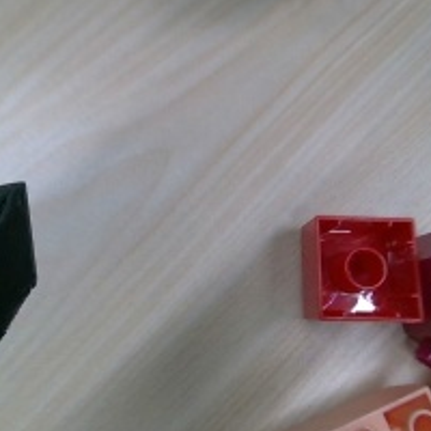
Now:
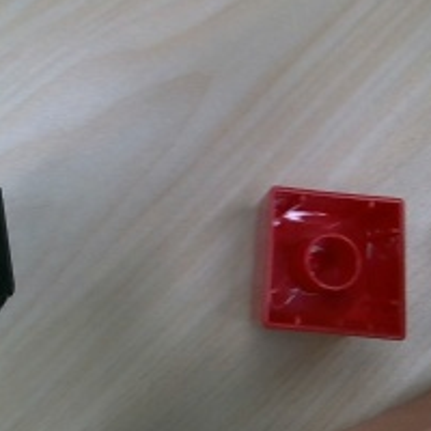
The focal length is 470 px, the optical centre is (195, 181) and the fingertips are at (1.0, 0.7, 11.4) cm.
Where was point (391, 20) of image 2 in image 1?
[318, 100]
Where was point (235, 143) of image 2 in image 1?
[193, 205]
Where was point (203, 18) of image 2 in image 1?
[167, 102]
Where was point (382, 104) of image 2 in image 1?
[310, 170]
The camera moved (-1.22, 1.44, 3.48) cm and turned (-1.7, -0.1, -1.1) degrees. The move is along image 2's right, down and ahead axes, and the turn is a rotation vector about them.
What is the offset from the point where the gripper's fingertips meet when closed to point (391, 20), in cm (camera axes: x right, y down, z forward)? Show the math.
In image 1: (318, 100)
Lens distortion: small
Without the rotation = (318, 100) rotated by (1.7, 0.1, 1.1) degrees = (321, 88)
Shift in x = 321 - 391 = -70 px
Pixels from centre = 321 - 195 = 126 px
Depth = (focal length * move right - pixels from centre * move ahead) / shift = (470 * (-1.22) - 126 * 3.48) / (-70) = (-573.4 - 438.48) / (-70) = -1011.88 / (-70) = 14.5 cm
Right of the camera = (x - centre x) * depth / focal length = (391 - 195) * 14.5 / 470 = 6.0 cm
Down from the camera = (y - centre y) * depth / focal length = (20 - 181) * 14.5 / 470 = -5.0 cm
From the fingertips = (right, down, depth) - fingertips = (6.0, -5.0, 14.5) - (1.0, 0.7, 11.4) = (5.0, -5.7, 3.1) cm
Is that point where the fingertips would close? no
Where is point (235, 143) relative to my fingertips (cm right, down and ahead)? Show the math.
In image 1: (193, 205)
Lens distortion: small
Without the rotation = (193, 205) rotated by (1.7, 0.1, 1.1) degrees = (193, 191)
Shift in y = 191 - 143 = 48 px
Pixels from centre = 191 - 181 = 10 px
Depth = (focal length * move down - pixels from centre * move ahead) / shift = (470 * 1.44 - 10 * 3.48) / 48 = (676.8 - 34.8) / 48 = 642 / 48 = 13.4 cm
Right of the camera = (x - centre x) * depth / focal length = (235 - 195) * 13.4 / 470 = 1.1 cm
Down from the camera = (y - centre y) * depth / focal length = (143 - 181) * 13.4 / 470 = -1.1 cm
From the fingertips = (right, down, depth) - fingertips = (1.1, -1.1, 13.4) - (1.0, 0.7, 11.4) = (0.1, -1.8, 2.0) cm
Is that point where the fingertips would close? no
